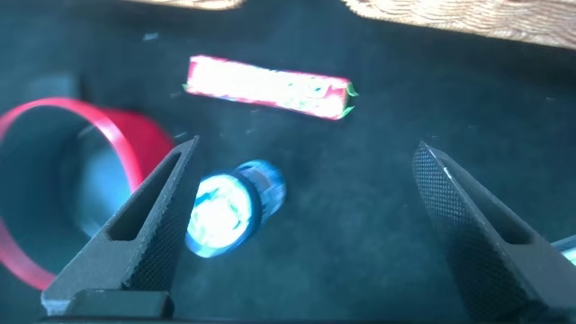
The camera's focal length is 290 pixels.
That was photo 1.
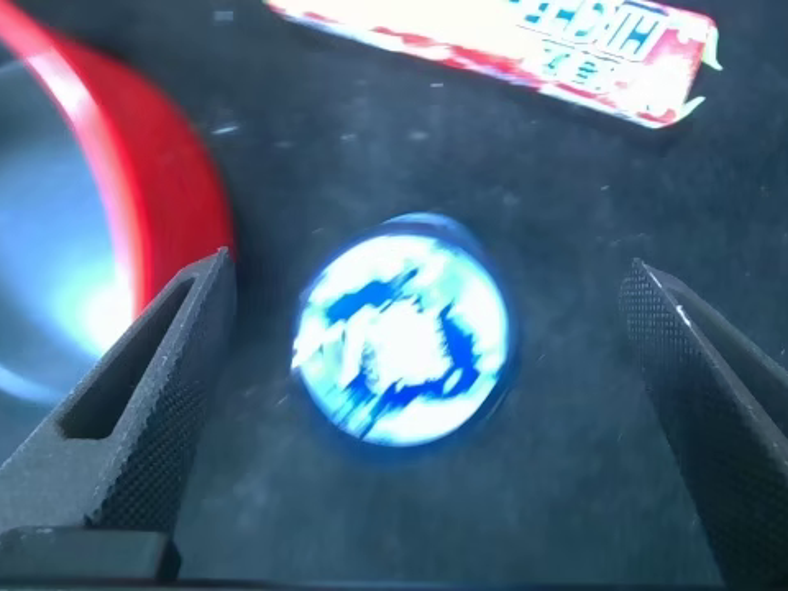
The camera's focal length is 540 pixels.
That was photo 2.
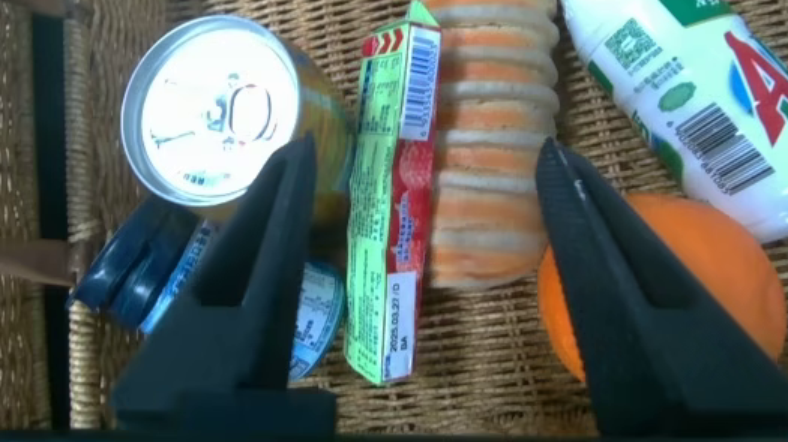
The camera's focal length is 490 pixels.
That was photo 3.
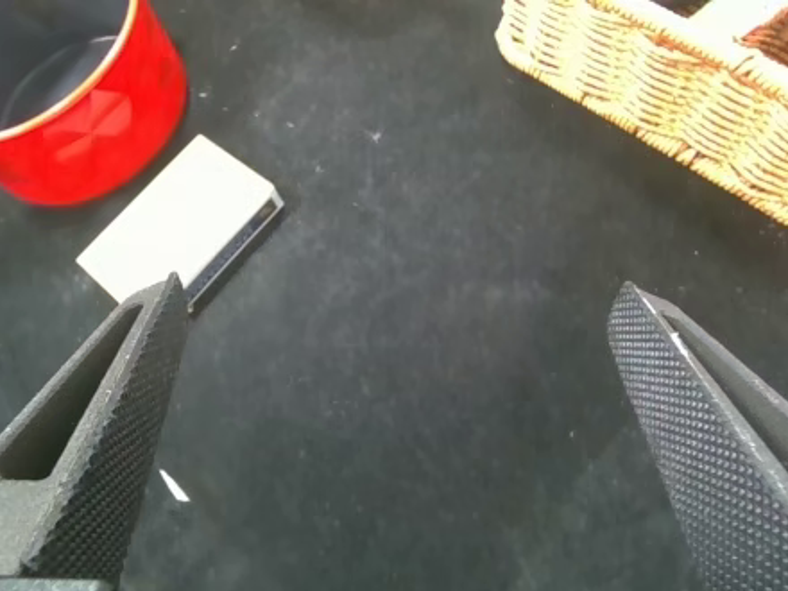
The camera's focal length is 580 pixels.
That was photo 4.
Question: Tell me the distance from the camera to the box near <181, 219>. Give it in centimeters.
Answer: approx. 30.2 cm

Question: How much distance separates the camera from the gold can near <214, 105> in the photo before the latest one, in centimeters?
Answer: approx. 14.9 cm

